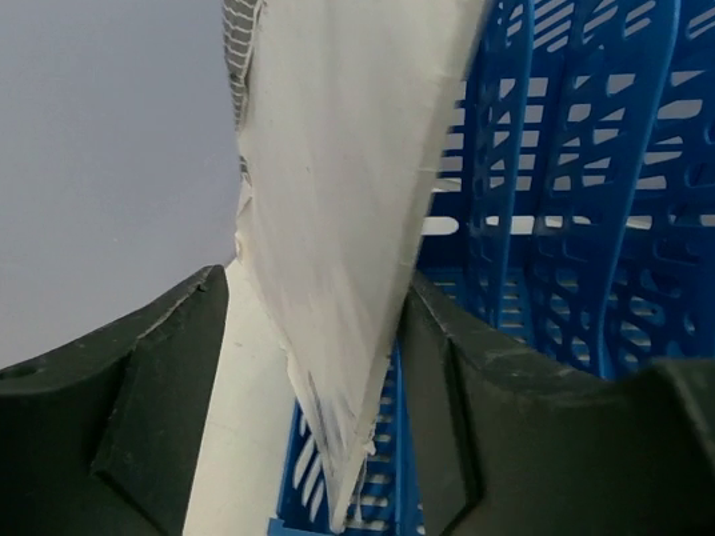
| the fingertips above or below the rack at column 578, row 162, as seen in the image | below |
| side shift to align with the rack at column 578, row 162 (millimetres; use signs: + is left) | -145 |
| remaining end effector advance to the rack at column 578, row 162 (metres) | 0.130 |
